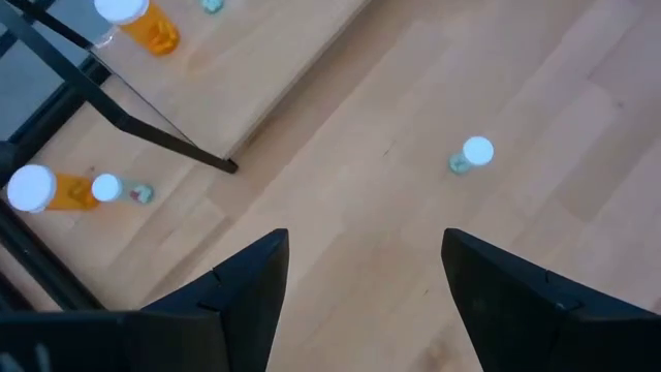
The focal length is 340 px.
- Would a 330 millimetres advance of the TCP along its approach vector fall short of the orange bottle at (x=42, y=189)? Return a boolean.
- False
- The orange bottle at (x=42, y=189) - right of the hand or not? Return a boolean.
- False
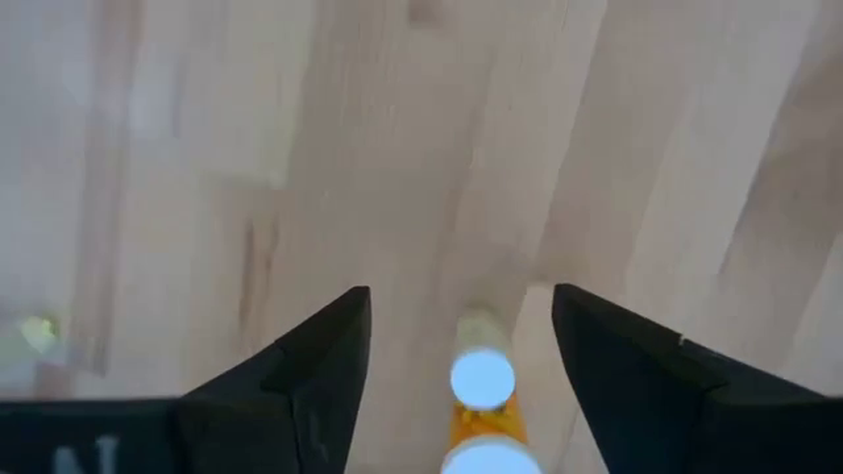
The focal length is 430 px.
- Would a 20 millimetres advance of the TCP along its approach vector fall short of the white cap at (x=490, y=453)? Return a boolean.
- True
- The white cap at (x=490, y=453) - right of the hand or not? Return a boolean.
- True
